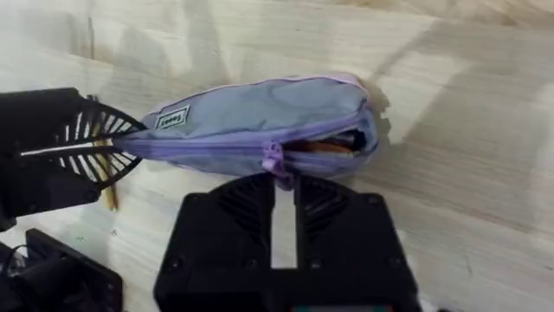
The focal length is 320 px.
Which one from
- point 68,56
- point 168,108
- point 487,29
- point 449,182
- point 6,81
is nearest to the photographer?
point 487,29

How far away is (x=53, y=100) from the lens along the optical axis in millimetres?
229

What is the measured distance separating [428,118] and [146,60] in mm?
286

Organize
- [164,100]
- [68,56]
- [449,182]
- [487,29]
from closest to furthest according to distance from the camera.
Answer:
1. [487,29]
2. [449,182]
3. [164,100]
4. [68,56]

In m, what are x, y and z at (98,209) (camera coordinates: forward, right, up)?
(0.432, -0.250, -0.079)

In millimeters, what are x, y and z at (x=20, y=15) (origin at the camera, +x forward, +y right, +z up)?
(407, -336, 176)

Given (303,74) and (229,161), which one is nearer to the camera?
(229,161)

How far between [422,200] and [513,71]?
11.4cm

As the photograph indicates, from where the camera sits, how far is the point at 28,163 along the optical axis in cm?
21.9

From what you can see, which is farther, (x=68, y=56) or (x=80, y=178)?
(x=68, y=56)

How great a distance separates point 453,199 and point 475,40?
0.121 m

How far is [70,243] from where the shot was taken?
478mm

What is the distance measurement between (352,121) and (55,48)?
391mm

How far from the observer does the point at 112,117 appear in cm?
26.7

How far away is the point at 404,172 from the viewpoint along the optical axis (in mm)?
262

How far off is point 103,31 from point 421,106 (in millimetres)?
344

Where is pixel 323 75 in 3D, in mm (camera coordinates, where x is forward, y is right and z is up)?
(259, 35, 62)

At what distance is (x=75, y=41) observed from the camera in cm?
37.8

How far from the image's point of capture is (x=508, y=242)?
243 mm

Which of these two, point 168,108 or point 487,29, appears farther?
point 168,108

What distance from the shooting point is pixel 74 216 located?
1.500ft

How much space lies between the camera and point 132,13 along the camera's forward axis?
0.335 metres

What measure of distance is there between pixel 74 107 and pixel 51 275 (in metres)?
0.338
